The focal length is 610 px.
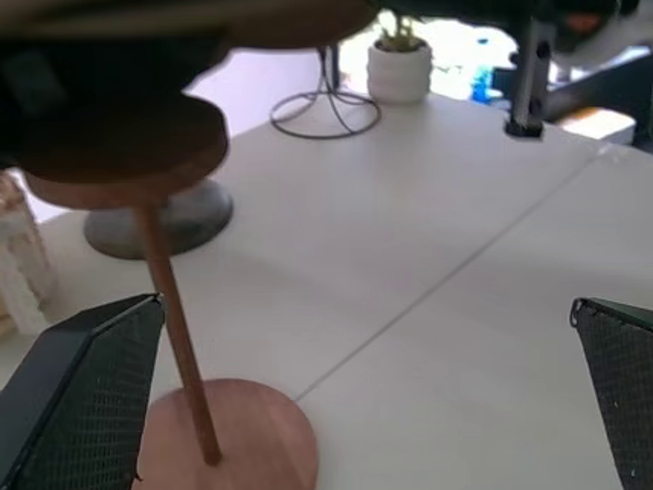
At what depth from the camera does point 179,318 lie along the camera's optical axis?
0.302 m

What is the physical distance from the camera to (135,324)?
0.292 ft

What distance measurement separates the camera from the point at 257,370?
45.1 centimetres

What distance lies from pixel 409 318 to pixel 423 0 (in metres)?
0.303

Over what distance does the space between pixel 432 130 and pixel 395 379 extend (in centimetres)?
40.8

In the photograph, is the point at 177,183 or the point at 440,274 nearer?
the point at 177,183

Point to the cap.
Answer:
(86, 6)

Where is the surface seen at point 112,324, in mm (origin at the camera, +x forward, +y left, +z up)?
(81, 29, -11)

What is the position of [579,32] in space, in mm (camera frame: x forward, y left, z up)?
(234, -97, 82)

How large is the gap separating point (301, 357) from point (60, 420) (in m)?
0.401

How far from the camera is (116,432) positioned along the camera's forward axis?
0.081 meters

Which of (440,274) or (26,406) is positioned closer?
(26,406)

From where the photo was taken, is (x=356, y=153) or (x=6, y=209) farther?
(x=356, y=153)

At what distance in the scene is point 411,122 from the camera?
2.539 ft

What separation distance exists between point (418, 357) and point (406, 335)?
0.084 ft

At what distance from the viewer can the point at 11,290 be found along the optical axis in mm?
446

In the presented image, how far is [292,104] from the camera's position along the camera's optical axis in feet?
2.717

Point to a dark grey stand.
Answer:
[199,215]

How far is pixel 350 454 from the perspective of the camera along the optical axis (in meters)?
0.390
